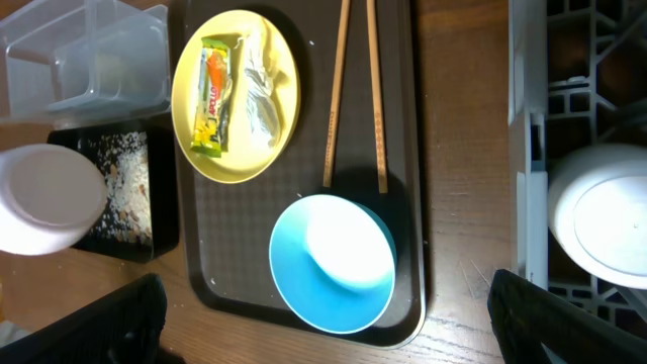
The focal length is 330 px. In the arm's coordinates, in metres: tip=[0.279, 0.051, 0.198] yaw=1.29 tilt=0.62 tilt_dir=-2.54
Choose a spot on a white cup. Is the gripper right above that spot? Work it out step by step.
White cup: pixel (597, 218)
Spot straight below the gripper: (439, 211)
Gap right in the picture ≈ 0.084 m
Gap up in the picture ≈ 0.016 m, after correcting for the viewing angle (in raw pixels, the point is below the landing spot)
Picture right, in the arm's axes = (cos(yaw), sin(yaw)) = (cos(1.29), sin(1.29)) = (0.277, 0.961)
Picture up, in the arm's axes = (-sin(yaw), cos(yaw)) = (-0.961, 0.277)
Move = gap right × picture right + gap up × picture up = 0.084 × (0.277, 0.961) + 0.016 × (-0.961, 0.277) = (0.008, 0.085) m
Goal = tip + move = (0.279, 0.051) + (0.008, 0.085) = (0.287, 0.136) m
Length of the move = √(0.008² + 0.085²) = 0.085 m
Lined up (within 0.02 m)? 0.085 ≥ 0.02, so no
